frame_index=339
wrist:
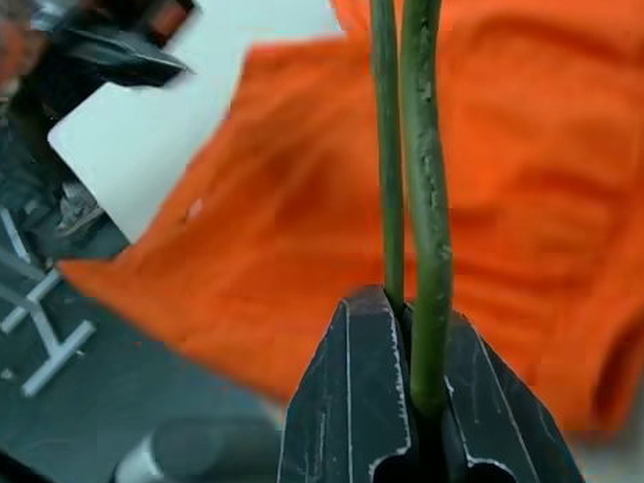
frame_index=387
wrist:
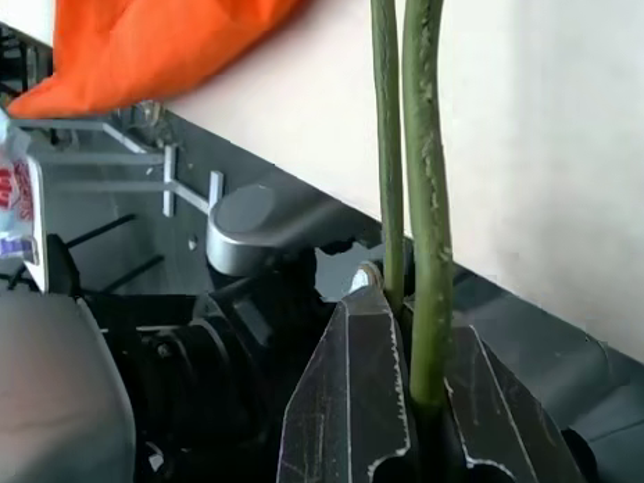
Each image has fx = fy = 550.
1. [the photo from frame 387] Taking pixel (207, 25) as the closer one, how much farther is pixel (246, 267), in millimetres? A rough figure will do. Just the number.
268
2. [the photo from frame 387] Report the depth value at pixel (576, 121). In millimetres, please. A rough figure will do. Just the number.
106
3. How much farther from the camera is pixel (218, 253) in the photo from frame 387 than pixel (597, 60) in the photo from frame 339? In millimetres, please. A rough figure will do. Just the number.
210
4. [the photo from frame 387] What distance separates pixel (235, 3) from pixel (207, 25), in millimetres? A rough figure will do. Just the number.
15
